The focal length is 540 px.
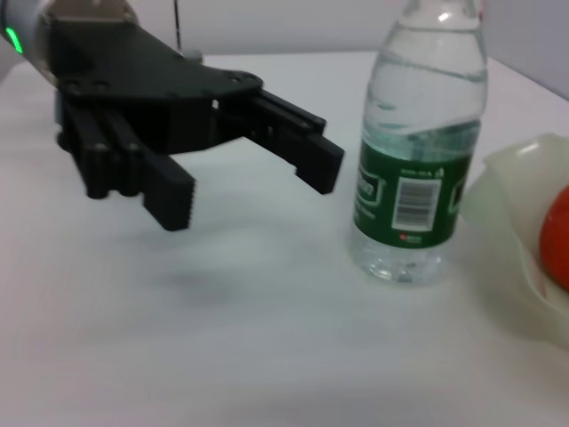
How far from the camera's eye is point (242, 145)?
46.7 cm

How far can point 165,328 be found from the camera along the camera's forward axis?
278mm

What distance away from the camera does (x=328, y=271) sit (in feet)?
1.056

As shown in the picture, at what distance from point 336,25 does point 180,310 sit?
0.529 m

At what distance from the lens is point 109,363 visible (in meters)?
0.258

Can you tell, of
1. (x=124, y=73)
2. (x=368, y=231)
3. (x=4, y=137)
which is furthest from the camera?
(x=4, y=137)

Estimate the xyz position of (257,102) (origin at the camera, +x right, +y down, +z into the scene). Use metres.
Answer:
(-0.015, -0.049, 0.237)

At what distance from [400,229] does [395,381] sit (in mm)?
79

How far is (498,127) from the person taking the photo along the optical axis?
1.706ft

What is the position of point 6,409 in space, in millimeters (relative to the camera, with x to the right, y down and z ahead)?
(-122, 84, 234)

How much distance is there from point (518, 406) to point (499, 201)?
12.0 centimetres

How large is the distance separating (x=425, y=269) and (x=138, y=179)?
0.188 m

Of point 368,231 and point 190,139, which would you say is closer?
point 190,139

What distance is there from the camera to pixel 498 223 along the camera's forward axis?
292mm

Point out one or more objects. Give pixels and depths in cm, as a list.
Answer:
- bottle (419, 178): 27.1 cm

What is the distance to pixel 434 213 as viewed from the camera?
28.2 centimetres

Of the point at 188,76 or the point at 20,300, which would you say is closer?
the point at 188,76

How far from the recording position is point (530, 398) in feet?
0.811
